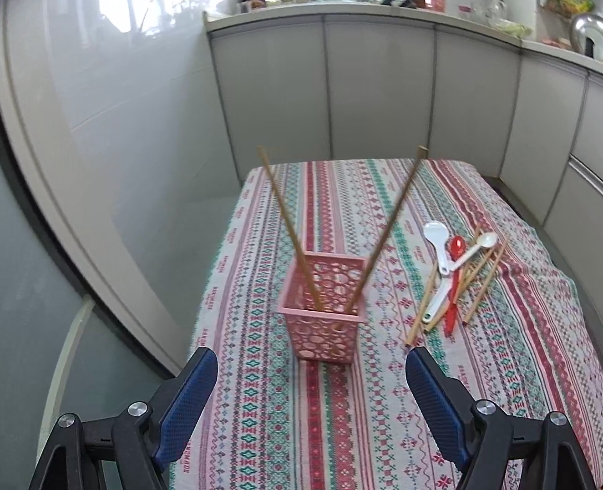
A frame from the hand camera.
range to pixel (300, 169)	0.654 meters.
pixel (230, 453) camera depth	0.216 meters.
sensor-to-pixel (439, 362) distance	0.271 meters.
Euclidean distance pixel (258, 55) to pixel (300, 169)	0.550 meters.
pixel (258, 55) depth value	0.822 meters.
